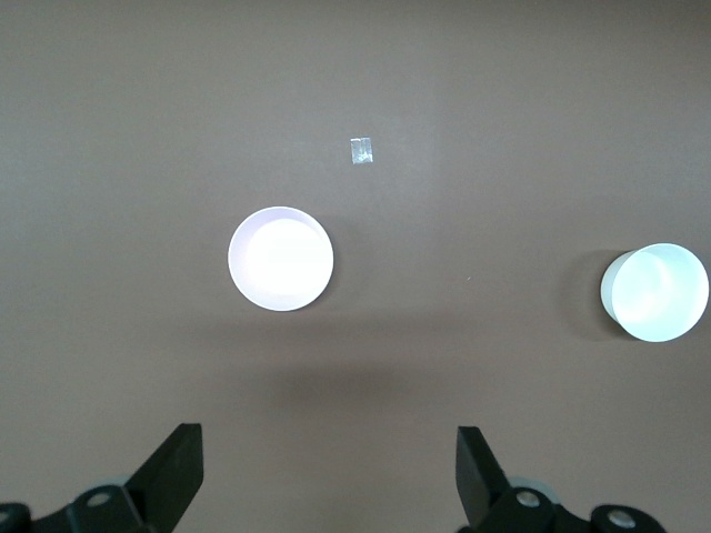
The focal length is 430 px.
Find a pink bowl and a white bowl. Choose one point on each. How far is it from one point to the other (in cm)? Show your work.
Pink bowl: pixel (282, 259), depth ~ 53.2 cm
White bowl: pixel (657, 292), depth ~ 54.2 cm
Difference across the image ~ 47.4 cm
Depth difference = 54.2 - 53.2 = 1.0 cm
Distance = sqrt(difference across the image**2 + depth difference**2) = sqrt(47.4**2 + 1.0**2) = 47.4 cm
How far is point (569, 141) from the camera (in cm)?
52.8
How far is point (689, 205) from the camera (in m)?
0.540
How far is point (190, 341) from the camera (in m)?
0.541
